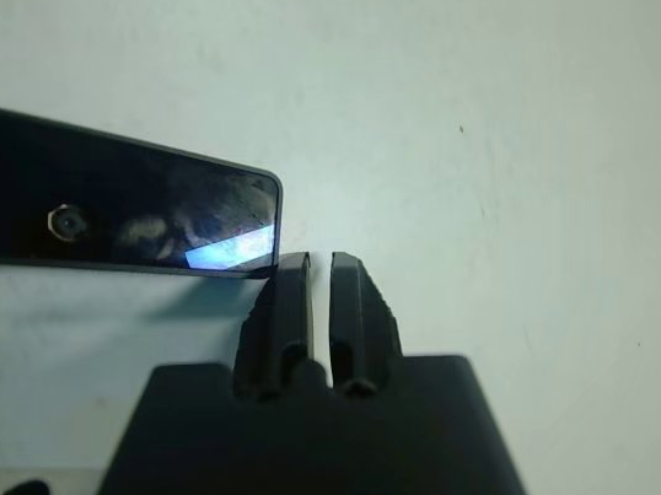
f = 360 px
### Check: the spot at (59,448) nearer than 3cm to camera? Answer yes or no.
No

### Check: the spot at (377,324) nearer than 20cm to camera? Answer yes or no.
Yes

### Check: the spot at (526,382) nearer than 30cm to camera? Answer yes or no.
Yes

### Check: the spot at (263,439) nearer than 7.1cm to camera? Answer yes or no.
Yes

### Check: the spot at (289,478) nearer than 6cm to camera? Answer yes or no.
Yes

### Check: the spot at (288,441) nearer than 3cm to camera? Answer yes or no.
No

